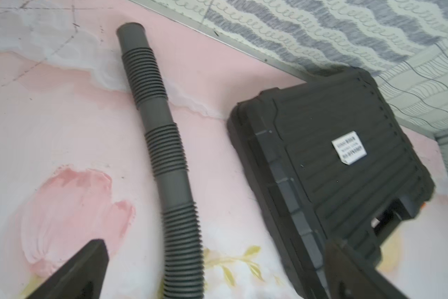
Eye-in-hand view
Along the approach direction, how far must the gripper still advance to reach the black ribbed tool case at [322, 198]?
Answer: Roughly 18.2 cm
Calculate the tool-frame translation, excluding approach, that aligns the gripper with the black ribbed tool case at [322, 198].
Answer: Right 15.0 cm, down 15.3 cm
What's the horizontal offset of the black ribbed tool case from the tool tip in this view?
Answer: Right 15.0 cm
